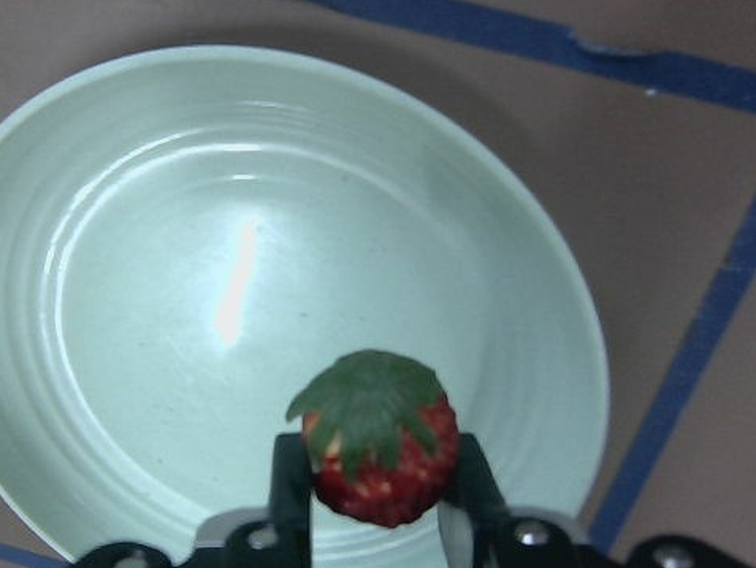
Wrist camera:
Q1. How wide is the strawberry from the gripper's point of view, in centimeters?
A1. 2.8 cm.

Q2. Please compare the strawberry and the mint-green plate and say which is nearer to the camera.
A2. The strawberry.

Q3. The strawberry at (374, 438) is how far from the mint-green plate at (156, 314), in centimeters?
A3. 11.9 cm.

